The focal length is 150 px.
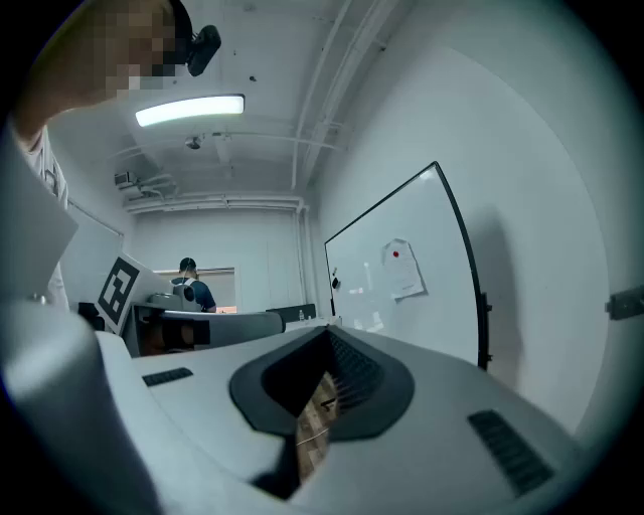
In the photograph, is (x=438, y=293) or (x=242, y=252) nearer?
(x=438, y=293)

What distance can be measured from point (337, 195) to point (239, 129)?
5.664 ft

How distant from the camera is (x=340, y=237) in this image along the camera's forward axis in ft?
3.85

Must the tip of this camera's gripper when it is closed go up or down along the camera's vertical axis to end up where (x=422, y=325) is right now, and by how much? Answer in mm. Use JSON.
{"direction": "down", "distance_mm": 279}

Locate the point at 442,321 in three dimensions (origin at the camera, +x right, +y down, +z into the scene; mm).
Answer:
(485, 281, 503)

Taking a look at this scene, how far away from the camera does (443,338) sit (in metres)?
0.49

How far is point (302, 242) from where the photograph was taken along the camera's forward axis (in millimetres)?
2573

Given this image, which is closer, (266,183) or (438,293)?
(438,293)

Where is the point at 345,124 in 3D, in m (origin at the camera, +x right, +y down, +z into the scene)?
(0.272, -1.682, 1.611)

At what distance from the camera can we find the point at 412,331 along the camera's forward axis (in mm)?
637

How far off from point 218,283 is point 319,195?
2.24 m

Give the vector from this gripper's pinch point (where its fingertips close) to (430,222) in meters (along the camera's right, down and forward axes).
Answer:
(0.436, -0.178, 0.432)

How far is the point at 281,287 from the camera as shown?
230.8 centimetres

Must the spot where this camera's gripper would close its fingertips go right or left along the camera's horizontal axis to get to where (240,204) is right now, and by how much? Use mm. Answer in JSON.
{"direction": "left", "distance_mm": 1318}

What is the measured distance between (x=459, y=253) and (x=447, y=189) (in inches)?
9.70

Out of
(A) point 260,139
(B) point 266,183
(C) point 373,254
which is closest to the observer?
(C) point 373,254

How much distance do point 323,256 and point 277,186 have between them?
1521mm

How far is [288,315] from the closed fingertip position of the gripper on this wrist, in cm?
221.7

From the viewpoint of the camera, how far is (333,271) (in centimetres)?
130.9

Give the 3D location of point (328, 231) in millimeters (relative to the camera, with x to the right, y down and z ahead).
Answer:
(60, -340, 2363)

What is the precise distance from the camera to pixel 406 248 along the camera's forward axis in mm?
656

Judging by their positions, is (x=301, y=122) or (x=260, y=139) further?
(x=260, y=139)

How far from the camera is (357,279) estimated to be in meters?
1.00

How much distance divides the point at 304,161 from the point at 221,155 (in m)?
1.31

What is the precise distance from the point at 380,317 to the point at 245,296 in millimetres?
2016

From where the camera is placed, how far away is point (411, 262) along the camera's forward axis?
0.64 metres

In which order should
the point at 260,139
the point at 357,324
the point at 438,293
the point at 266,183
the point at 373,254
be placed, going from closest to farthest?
the point at 438,293 < the point at 373,254 < the point at 357,324 < the point at 260,139 < the point at 266,183
